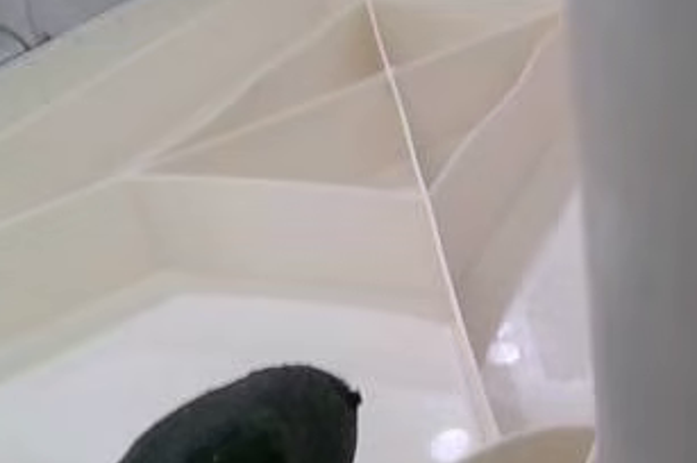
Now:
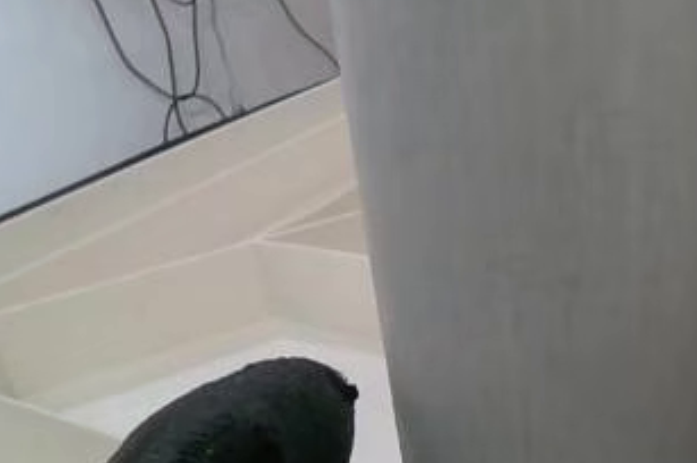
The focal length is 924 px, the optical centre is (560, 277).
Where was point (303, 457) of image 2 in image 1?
on the gripper
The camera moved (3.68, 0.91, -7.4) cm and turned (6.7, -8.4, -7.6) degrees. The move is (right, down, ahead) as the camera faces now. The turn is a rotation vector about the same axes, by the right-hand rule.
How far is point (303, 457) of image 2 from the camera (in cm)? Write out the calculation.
Match in image 1: it moves with the camera, so can't triangulate
Depth ~ 8.7 cm
